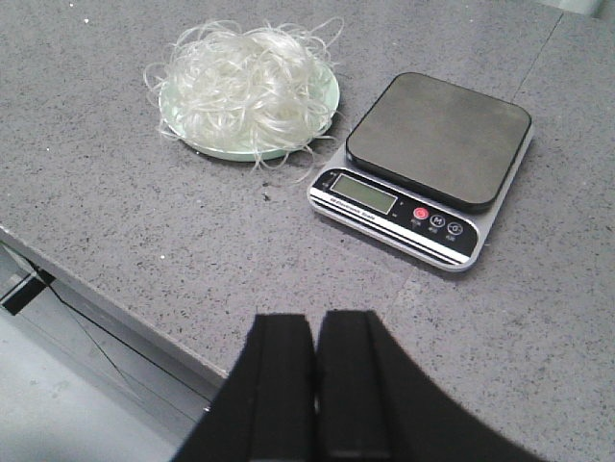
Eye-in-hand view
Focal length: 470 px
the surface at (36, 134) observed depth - 18.7 inches
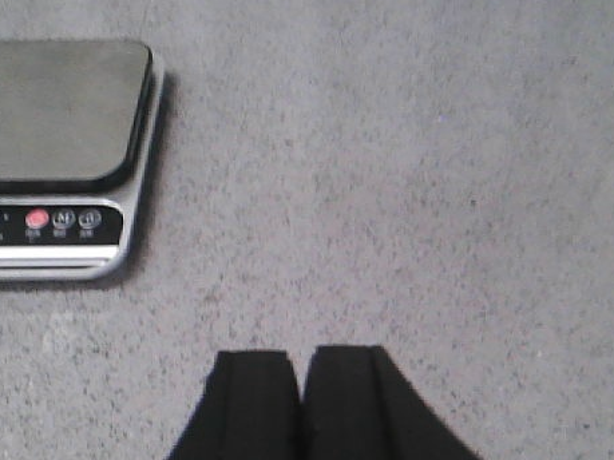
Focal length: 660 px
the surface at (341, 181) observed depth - 16.4 inches
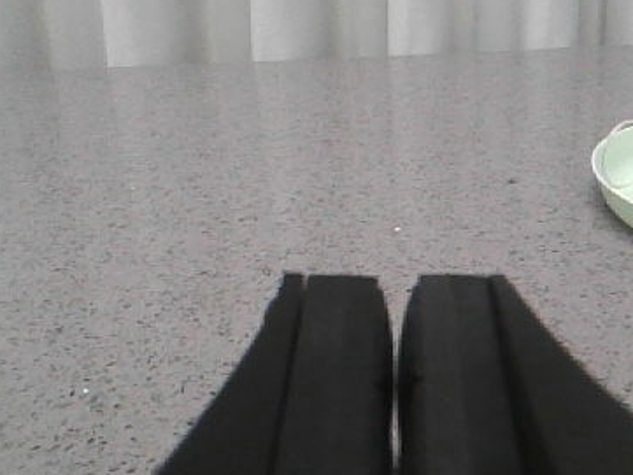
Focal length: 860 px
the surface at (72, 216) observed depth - 18.5 inches
